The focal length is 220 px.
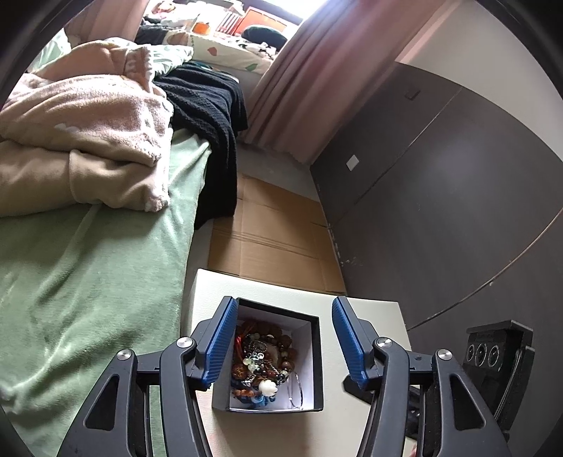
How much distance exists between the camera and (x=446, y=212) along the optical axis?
2.182 ft

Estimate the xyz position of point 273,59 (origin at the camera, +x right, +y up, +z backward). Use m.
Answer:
(-0.062, 1.198, -1.025)

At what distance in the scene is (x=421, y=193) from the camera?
0.79m

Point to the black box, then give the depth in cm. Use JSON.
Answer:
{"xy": [317, 355], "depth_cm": 21.7}

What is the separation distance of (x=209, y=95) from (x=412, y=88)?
3.645 feet

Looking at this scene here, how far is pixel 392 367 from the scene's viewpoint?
0.206 feet

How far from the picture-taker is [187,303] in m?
0.26

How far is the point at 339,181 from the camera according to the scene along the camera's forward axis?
133.3cm

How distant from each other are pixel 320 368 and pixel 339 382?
98 millimetres

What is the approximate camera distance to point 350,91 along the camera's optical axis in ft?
3.69

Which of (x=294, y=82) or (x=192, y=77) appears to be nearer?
(x=192, y=77)

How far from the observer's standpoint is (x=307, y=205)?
1.36 metres

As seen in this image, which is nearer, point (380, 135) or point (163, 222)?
point (163, 222)

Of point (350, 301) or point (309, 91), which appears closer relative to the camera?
point (350, 301)

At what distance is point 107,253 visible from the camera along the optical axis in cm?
20.3

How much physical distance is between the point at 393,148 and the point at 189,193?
1.06 m

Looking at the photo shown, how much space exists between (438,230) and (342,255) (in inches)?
22.28

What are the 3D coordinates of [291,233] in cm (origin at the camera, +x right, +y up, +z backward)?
(4.2, 5.4, -111.5)
